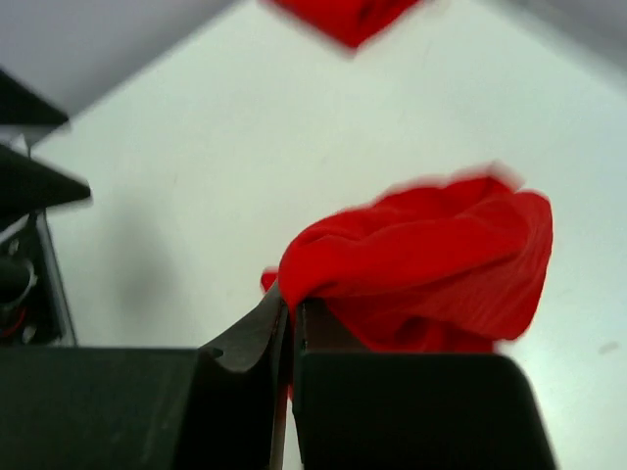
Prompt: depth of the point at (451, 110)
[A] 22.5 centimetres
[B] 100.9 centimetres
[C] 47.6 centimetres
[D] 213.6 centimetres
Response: [C]

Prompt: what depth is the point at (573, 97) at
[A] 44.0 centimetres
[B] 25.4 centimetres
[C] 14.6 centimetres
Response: [A]

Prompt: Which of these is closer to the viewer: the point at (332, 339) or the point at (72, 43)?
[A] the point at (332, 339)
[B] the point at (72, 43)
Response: [A]

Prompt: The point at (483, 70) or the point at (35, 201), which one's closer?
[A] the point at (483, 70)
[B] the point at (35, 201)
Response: [B]

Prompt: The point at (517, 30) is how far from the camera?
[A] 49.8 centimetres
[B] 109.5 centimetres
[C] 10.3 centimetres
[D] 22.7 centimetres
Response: [A]

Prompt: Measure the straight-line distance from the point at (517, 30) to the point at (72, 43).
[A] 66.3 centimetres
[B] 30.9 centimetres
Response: [A]

